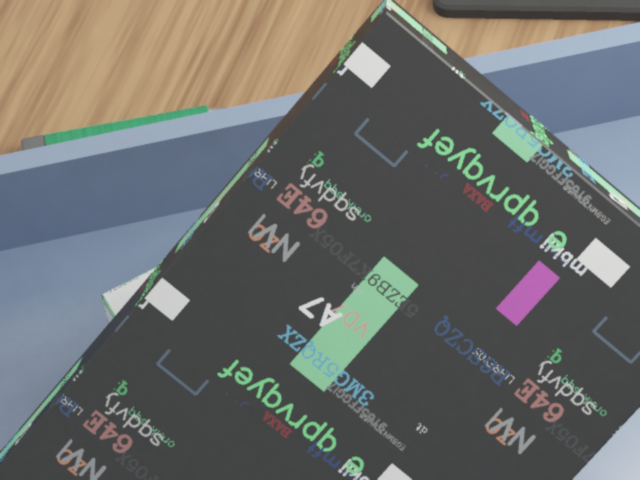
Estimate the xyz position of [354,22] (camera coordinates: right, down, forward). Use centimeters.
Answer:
(2.0, -12.5, 122.2)

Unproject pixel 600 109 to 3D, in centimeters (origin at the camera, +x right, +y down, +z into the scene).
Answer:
(15.3, -7.1, 116.5)

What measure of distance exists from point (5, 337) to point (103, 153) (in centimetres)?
11.3

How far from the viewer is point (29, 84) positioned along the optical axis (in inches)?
47.54

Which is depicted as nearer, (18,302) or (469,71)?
(469,71)

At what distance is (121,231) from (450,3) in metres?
0.231

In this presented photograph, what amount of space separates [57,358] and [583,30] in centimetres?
35.4

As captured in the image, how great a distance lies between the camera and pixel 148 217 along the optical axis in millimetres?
1153

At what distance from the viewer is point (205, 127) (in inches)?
43.23

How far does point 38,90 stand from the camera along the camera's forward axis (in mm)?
1205

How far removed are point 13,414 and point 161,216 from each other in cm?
13.8

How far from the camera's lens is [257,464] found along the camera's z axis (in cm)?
92.0

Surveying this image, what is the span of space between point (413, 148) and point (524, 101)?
0.269 meters

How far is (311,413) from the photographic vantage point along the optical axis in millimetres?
914

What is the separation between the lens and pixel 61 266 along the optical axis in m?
1.142

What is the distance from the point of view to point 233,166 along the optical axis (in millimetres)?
1130

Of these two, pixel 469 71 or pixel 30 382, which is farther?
pixel 30 382

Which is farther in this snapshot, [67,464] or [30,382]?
[30,382]

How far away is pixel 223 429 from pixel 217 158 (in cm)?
23.9

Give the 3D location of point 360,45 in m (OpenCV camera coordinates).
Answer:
(0.017, -0.080, 0.874)

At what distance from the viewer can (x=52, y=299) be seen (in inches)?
44.56
